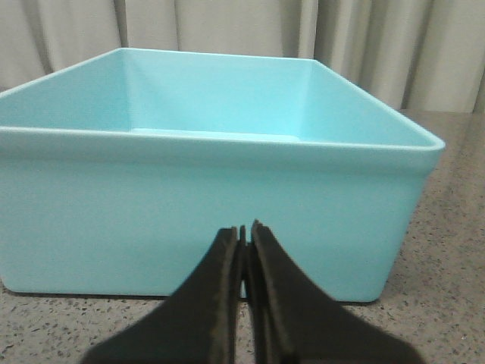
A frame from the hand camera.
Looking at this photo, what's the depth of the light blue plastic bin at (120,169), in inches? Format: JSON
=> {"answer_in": 6.9}
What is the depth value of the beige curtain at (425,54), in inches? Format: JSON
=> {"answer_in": 26.8}
